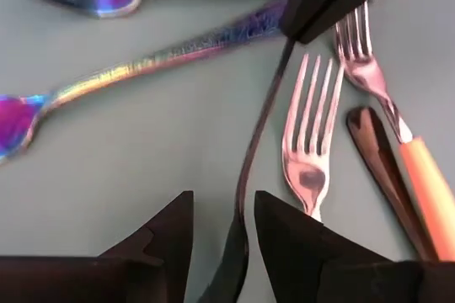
Are both of these false from the camera's view: 'the orange handle at (440, 206) is left of the gripper' and 'the gripper is right of the orange handle at (440, 206)'?
yes
Seen from the wrist camera, should the robot steer its gripper right or left to approach the orange handle at (440, 206)?
right
